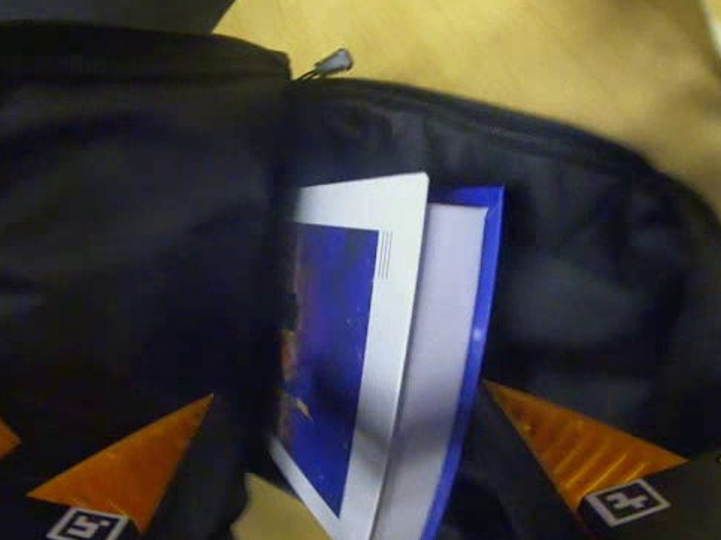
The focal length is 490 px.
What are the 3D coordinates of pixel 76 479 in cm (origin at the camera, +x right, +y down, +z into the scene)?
(-6.6, 6.2, 9.0)

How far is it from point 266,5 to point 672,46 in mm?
408

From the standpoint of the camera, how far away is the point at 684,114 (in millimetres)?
174

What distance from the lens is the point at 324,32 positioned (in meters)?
0.352

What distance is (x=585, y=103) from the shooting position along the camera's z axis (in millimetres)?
208

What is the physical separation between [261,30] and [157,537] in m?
0.490

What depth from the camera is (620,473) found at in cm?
8.9

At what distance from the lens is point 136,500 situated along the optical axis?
8.8 centimetres

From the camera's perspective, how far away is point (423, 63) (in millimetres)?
281

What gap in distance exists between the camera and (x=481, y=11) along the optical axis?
0.808 feet

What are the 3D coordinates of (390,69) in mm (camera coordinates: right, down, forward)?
(23, -155, 301)

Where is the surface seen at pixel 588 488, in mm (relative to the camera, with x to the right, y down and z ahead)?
(51, 57, 87)

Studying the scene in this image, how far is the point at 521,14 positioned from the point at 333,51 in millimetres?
167

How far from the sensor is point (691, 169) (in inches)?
6.91

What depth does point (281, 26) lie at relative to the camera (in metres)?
0.399
